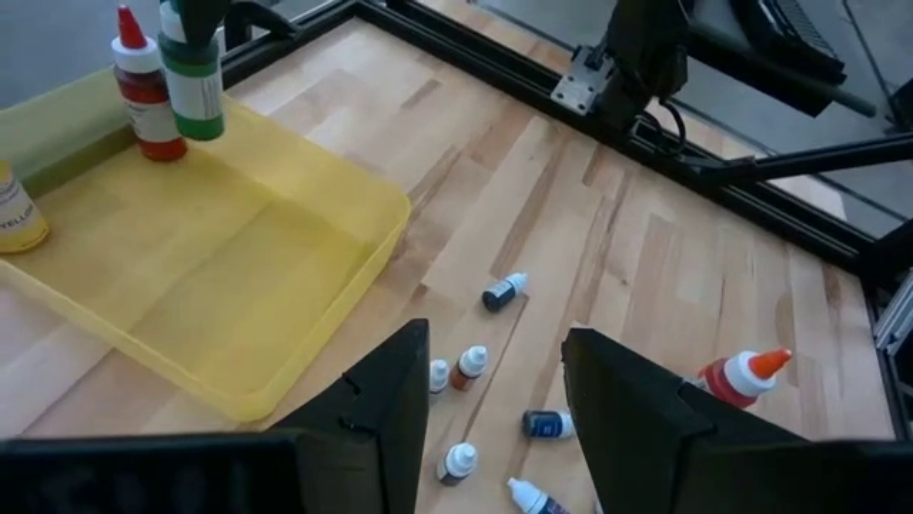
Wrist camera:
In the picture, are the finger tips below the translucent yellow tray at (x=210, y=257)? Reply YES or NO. YES.
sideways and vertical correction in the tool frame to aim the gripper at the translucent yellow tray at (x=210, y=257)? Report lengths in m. To center the translucent yellow tray at (x=210, y=257) on the tool axis, the gripper moves 0.200 m to the left and 0.060 m down.
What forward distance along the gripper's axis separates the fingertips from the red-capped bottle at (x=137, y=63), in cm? 25.1 cm along the approach axis.
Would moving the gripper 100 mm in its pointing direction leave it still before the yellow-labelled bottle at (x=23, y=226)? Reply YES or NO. YES
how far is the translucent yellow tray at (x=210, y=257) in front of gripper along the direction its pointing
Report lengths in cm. About 23.0 cm along the axis.
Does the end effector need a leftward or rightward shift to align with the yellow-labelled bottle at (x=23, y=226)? I'm going with left.
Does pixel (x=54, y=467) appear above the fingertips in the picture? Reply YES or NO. NO.
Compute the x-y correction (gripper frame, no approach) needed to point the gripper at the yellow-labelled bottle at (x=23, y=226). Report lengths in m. The alignment correction needed for the yellow-labelled bottle at (x=23, y=226) in the gripper's frame is 0.296 m to the left and 0.025 m down.
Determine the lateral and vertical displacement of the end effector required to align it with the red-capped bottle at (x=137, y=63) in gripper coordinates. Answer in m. In gripper coordinates, pointing the fingers straight at the red-capped bottle at (x=137, y=63) calls for a shift of 0.237 m to the left and 0.076 m up.
